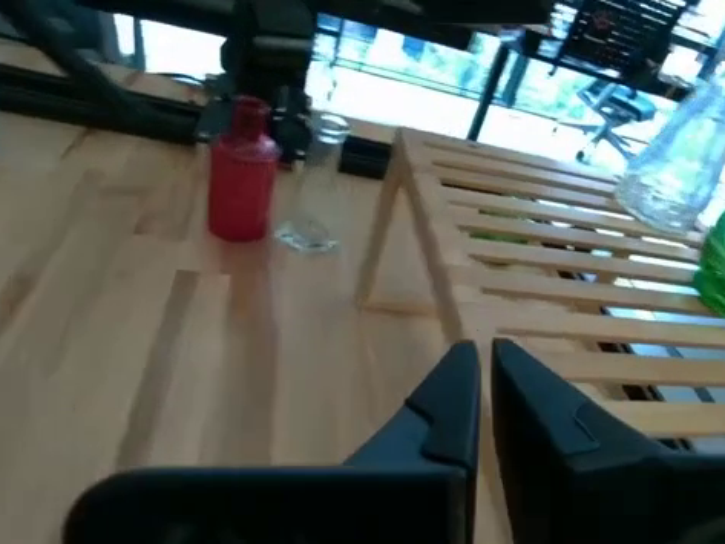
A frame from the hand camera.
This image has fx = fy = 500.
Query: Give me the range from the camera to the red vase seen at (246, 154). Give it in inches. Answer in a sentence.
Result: In this image, the depth of the red vase seen at (246, 154) is roughly 16.9 inches.
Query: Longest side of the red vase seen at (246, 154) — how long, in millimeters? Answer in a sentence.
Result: In real life, the red vase seen at (246, 154) is about 132 millimeters long.
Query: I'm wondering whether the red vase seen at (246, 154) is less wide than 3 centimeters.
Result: No
